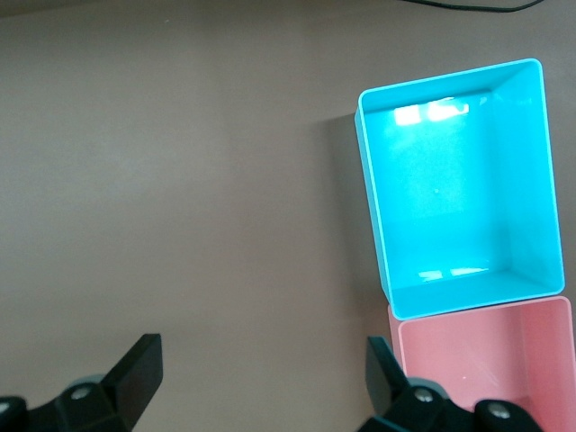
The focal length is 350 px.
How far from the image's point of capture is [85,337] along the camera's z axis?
61.6 cm

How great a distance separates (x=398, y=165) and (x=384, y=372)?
19.62 inches

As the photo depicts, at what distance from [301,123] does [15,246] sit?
0.540 meters

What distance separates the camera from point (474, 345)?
599 mm

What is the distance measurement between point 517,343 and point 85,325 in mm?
760

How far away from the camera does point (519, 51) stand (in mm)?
553

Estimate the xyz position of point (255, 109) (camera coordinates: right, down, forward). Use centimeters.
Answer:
(-5.8, -17.8, 57.1)

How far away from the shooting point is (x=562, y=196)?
1.879 feet

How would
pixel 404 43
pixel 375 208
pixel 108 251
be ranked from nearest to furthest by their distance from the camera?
pixel 375 208
pixel 404 43
pixel 108 251

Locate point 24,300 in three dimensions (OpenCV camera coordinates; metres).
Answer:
(-0.471, 0.147, 0.611)

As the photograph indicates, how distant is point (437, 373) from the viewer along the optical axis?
60.6cm

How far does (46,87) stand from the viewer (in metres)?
0.575

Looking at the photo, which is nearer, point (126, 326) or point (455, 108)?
point (455, 108)

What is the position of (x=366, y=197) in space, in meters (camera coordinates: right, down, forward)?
(0.128, -0.033, 0.583)

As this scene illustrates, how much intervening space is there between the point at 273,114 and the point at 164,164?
0.657 ft

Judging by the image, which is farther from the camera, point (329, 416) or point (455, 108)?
point (329, 416)

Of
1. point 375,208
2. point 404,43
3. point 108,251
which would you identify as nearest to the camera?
point 375,208

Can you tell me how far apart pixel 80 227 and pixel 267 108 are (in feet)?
1.248

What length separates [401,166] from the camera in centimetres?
57.5

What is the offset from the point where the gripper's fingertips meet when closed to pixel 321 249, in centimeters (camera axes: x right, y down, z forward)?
(6.4, -0.5, 42.8)

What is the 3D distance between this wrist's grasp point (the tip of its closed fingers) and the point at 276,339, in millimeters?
471

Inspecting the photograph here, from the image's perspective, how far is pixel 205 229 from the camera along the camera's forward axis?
0.592m

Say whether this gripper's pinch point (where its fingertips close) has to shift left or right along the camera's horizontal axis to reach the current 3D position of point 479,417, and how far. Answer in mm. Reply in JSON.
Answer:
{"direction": "right", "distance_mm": 63}

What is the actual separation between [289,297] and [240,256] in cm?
11.0

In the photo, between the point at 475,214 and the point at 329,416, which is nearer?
the point at 475,214

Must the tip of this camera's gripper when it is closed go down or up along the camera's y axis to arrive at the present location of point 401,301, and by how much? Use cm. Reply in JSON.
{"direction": "down", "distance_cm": 7.2}

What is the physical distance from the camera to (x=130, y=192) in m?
0.589
